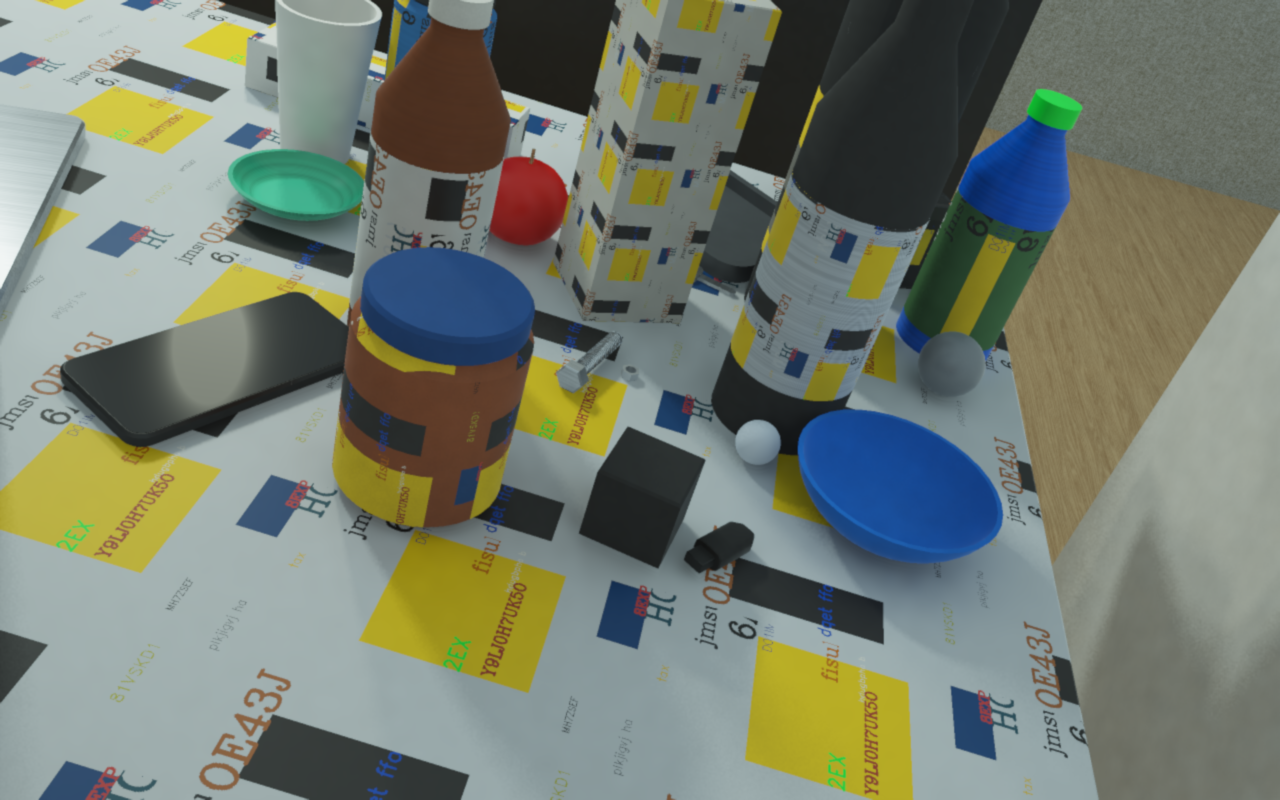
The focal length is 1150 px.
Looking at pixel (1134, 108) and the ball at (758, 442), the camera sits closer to the ball at (758, 442).
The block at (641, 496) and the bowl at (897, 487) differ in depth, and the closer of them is the block.
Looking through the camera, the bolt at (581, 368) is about 25.5 inches away.
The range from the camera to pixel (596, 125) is 27.3 inches.
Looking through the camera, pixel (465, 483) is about 20.5 inches away.
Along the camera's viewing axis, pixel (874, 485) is 25.6 inches out.
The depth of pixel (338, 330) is 24.8 inches.
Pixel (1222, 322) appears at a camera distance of 38.5 inches.
